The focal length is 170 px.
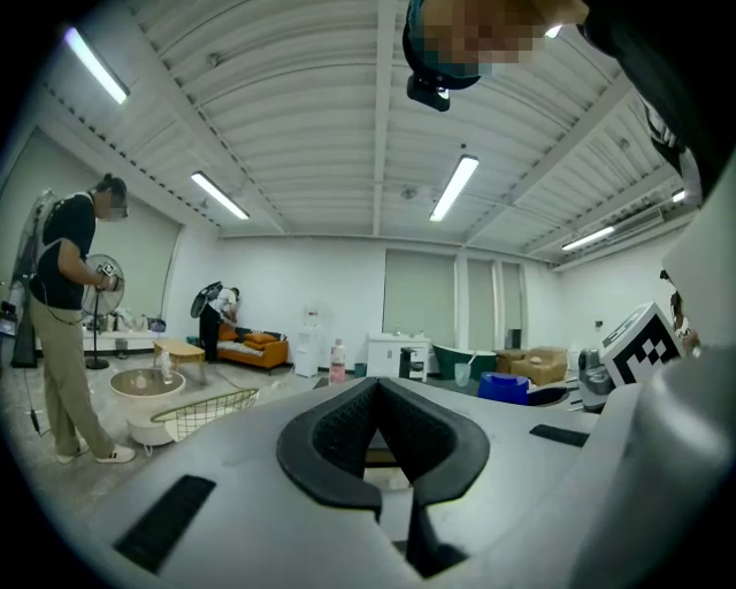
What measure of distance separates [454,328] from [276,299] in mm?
3635

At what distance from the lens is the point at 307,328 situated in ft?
9.137

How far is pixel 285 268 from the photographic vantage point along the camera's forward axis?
3.331 meters

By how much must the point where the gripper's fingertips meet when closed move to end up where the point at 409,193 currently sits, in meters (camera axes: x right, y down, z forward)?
(0.447, -1.220, 1.730)

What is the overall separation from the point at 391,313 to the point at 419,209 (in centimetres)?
191.5

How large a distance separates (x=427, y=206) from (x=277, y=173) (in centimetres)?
224.1

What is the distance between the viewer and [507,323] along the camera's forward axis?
3.284 metres

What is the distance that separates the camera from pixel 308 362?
264.8 centimetres

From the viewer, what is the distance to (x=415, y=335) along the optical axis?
10.502ft

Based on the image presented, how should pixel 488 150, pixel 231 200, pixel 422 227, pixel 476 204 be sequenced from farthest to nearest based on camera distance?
1. pixel 422 227
2. pixel 476 204
3. pixel 231 200
4. pixel 488 150

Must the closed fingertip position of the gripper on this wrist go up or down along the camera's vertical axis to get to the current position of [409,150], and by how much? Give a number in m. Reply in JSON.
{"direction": "up", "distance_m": 1.607}

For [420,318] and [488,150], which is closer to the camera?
[488,150]

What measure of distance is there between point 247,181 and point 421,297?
138.78 inches

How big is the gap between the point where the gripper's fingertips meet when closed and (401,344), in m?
2.679

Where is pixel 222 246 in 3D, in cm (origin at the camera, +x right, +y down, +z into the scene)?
(-357.0, -112.5, 335.2)

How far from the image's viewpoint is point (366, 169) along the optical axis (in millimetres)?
1889

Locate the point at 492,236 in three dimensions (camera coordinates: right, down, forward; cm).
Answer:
(250.4, -117.6, 305.2)

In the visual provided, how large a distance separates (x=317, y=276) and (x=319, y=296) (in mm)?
392

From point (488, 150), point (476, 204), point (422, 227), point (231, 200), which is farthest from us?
point (422, 227)

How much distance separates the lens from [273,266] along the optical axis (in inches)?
131.22

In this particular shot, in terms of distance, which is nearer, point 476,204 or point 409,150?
point 409,150

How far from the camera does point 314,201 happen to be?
8.386 feet

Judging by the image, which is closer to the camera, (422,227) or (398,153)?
(398,153)

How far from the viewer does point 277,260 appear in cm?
335.3

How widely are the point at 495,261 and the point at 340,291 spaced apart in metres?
3.495

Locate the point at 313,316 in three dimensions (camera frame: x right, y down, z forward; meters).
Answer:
(-0.992, 0.405, 2.886)

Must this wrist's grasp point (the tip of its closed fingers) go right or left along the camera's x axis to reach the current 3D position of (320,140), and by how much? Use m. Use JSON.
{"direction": "left", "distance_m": 0.551}
